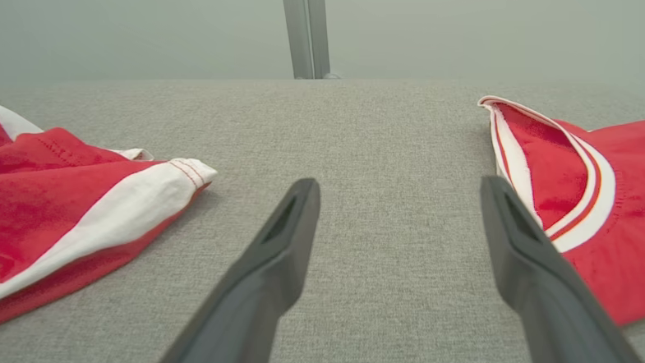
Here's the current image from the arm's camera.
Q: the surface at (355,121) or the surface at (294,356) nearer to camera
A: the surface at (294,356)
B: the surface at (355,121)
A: A: the surface at (294,356)
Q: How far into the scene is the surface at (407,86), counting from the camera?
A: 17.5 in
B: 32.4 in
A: A: 17.5 in
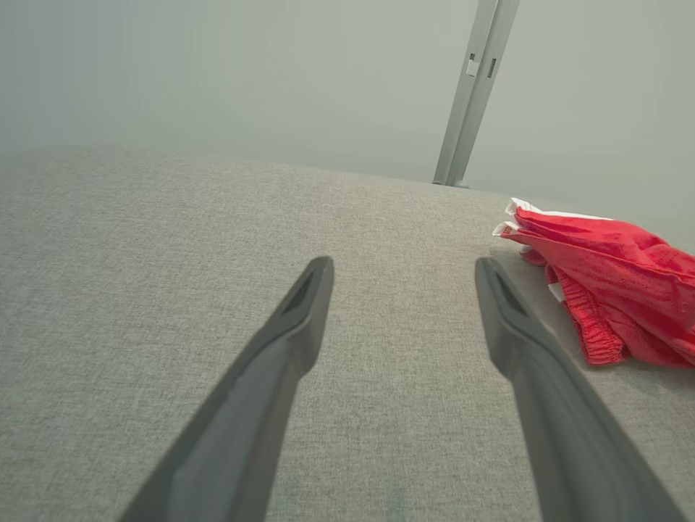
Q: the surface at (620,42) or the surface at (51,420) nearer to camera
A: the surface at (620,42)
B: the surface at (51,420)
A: B: the surface at (51,420)
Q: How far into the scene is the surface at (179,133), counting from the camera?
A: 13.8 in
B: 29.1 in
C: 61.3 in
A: B: 29.1 in
